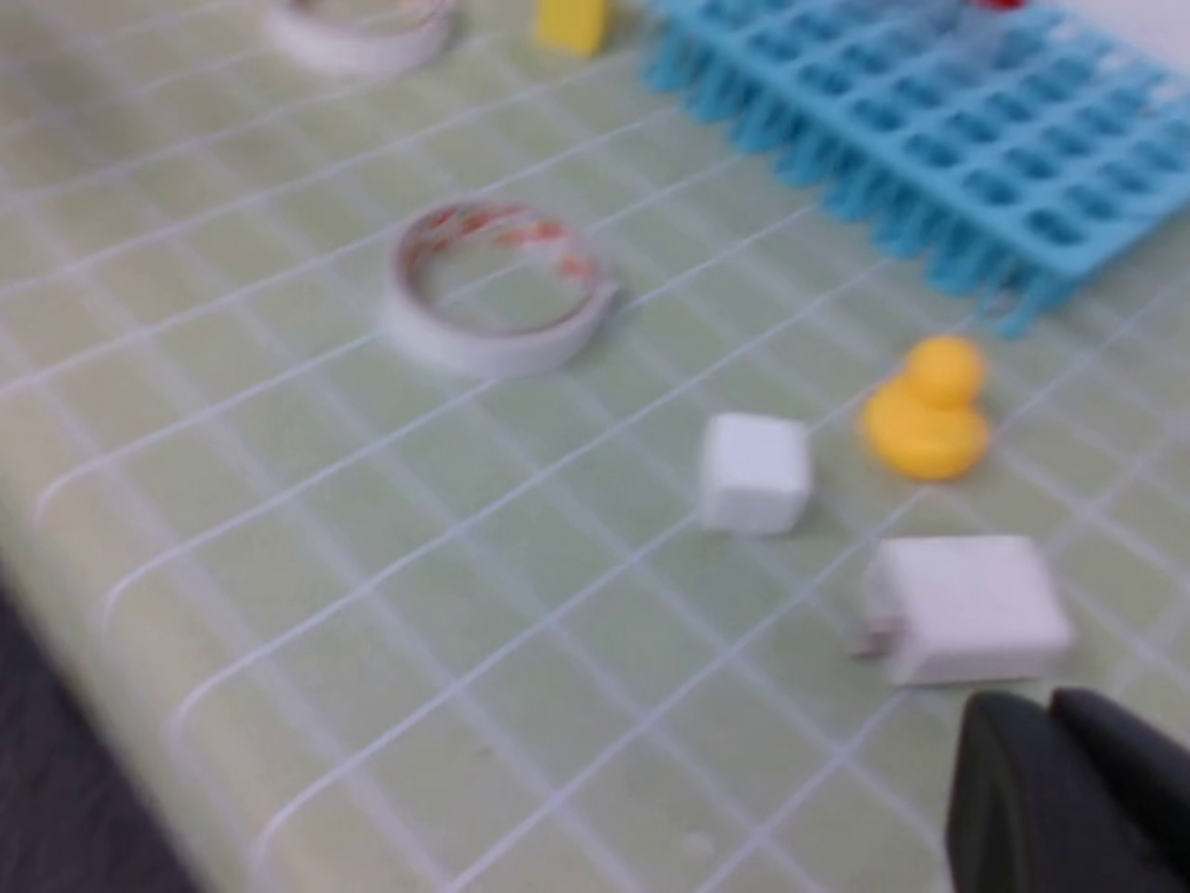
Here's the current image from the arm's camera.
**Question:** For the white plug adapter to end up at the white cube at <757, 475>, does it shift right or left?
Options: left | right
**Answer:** left

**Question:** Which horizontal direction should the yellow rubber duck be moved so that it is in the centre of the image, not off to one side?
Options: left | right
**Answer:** left

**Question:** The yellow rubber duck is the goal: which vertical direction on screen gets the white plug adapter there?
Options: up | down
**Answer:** up

